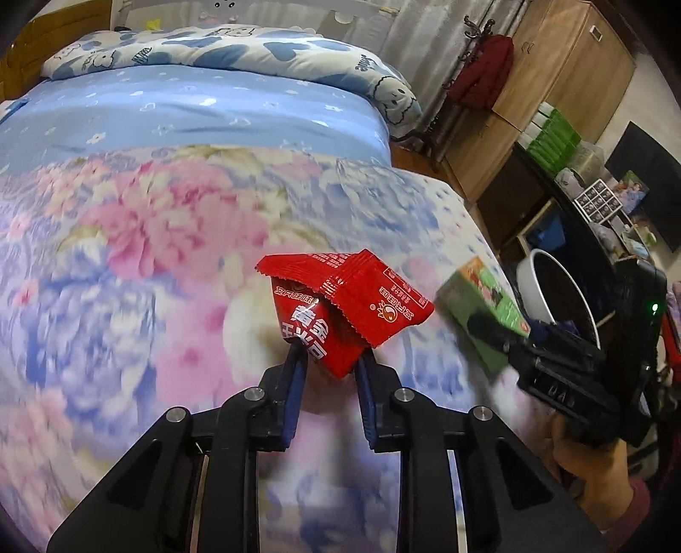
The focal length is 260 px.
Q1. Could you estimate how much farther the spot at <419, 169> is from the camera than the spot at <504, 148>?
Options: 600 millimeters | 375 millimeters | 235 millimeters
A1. 600 millimeters

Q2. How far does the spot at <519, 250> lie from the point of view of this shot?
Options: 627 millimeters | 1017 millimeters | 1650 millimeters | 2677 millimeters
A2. 1017 millimeters

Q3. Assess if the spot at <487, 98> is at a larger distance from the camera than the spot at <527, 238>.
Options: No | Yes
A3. Yes

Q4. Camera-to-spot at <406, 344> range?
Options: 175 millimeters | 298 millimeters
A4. 175 millimeters

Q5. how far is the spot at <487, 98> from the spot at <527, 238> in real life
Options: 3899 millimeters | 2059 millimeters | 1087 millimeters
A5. 1087 millimeters

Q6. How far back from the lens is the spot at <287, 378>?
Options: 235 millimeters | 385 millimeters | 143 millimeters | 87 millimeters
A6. 87 millimeters

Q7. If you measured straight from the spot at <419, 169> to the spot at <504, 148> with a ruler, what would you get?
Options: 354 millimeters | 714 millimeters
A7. 714 millimeters

